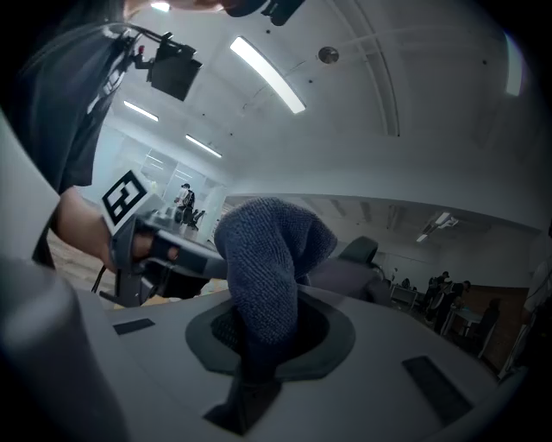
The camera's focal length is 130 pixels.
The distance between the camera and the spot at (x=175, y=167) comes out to 370 cm.
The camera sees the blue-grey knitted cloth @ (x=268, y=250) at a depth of 7 cm.
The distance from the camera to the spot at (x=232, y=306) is 7 cm.
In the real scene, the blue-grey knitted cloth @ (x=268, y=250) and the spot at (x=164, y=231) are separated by 11 cm, point to point.
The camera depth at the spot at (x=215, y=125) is 315 cm.
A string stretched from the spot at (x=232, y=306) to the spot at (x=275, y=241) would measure 5 cm.
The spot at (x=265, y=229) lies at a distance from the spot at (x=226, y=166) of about 544 cm.
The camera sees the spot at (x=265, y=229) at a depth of 7 cm.
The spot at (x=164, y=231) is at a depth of 11 cm.
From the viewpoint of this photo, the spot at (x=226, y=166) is 474 cm away.
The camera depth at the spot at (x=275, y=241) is 7 cm.
